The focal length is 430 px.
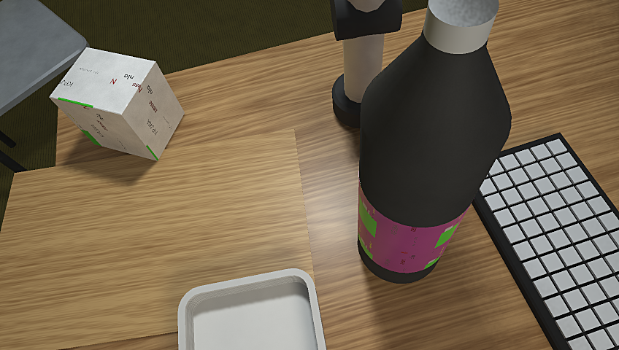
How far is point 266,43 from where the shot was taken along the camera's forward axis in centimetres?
184.7

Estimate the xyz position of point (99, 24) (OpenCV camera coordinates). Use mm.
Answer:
(-976, -701, 2002)

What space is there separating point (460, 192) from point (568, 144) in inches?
11.85

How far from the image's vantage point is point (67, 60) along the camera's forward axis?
4.111ft

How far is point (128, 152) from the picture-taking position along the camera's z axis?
542mm

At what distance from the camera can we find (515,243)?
17.14 inches

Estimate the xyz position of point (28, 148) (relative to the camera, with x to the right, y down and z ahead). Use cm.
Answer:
(-110.1, -10.5, 168.9)

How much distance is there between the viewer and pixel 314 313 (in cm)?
40.5

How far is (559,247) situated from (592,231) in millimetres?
38

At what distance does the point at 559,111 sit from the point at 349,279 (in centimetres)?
33.0

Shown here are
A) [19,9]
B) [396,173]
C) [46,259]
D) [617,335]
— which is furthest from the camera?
[19,9]

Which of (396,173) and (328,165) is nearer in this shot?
(396,173)

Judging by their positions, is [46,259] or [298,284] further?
[46,259]

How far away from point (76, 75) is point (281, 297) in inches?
13.26

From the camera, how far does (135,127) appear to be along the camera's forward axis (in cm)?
48.0

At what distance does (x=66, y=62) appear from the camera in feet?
4.106

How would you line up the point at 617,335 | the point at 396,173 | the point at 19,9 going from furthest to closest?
1. the point at 19,9
2. the point at 617,335
3. the point at 396,173

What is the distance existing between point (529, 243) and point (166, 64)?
1723 millimetres

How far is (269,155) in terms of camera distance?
52.6 centimetres

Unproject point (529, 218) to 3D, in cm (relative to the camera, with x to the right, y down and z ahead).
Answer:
(22.8, 4.5, 44.7)

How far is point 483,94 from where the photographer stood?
21.6cm

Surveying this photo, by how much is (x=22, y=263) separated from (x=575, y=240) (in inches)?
23.34
